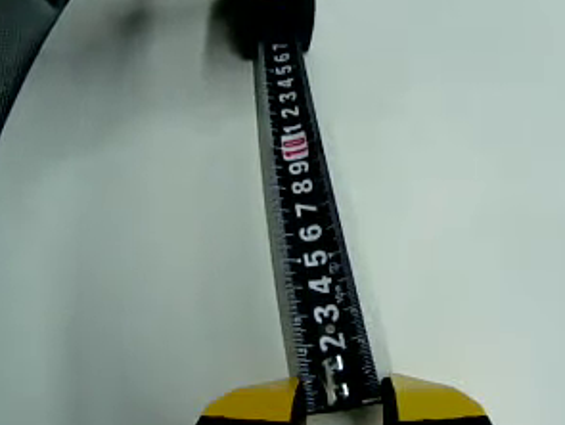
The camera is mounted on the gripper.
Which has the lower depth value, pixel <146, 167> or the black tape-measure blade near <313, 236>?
black tape-measure blade near <313, 236>

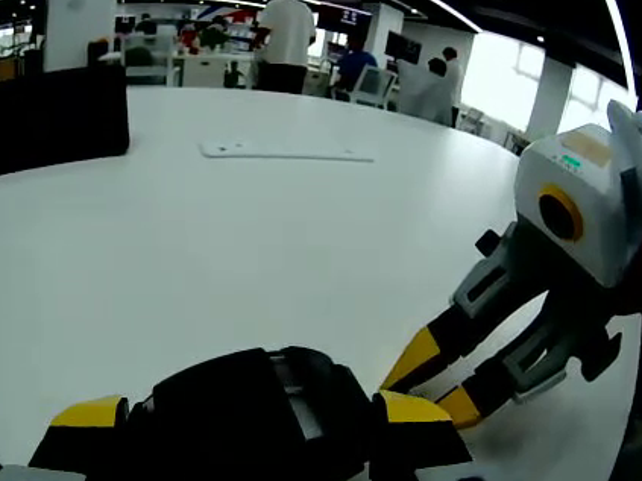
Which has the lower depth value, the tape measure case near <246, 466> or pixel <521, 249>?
tape measure case near <246, 466>

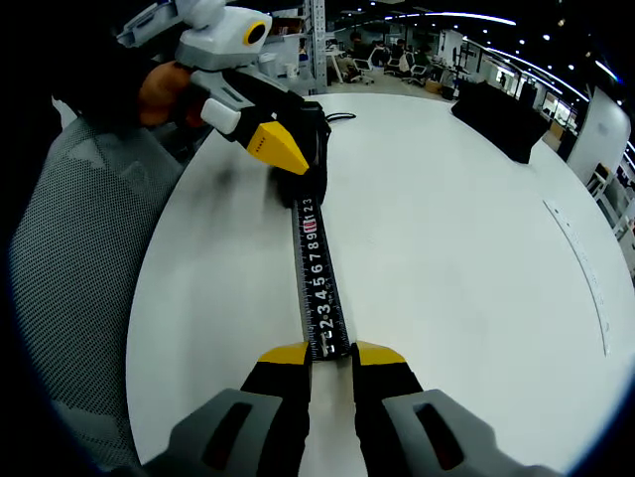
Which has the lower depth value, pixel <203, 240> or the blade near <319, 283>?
blade near <319, 283>

